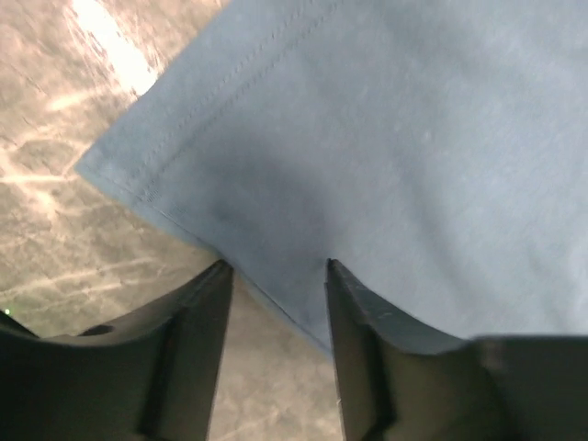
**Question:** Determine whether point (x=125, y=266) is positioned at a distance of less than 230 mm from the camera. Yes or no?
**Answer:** Yes.

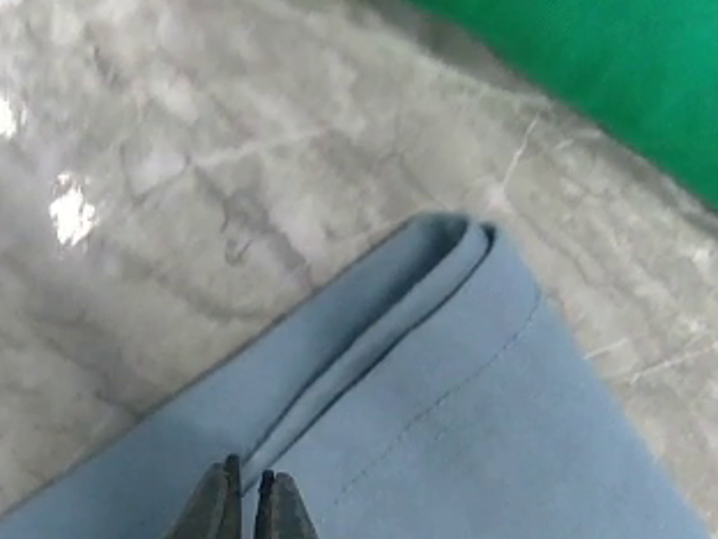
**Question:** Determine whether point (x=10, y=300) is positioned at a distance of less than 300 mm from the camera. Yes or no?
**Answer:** Yes.

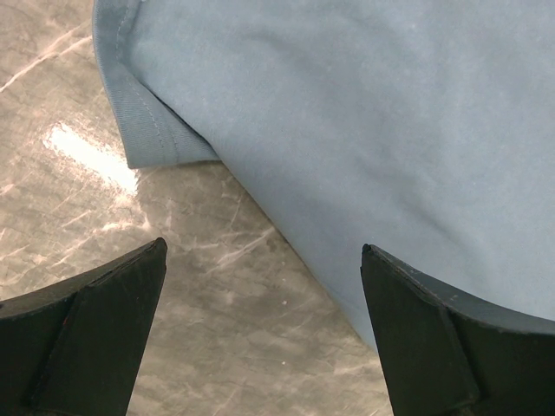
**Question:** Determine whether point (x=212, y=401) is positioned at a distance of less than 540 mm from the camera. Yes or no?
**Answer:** Yes.

